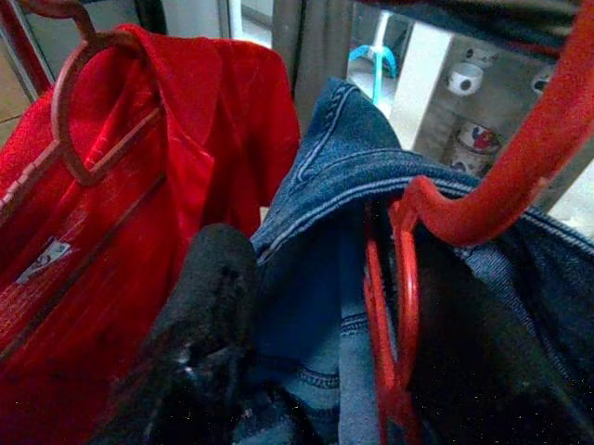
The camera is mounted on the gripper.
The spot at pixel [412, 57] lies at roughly 542 mm from the camera.
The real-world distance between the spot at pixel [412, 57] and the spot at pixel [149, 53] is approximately 436 mm.
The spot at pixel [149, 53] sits 216 mm from the camera.
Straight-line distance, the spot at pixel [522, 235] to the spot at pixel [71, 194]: 225 mm.
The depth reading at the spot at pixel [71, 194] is 216 mm.
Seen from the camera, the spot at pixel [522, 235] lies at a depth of 96 mm.
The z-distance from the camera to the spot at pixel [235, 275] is 74 mm.
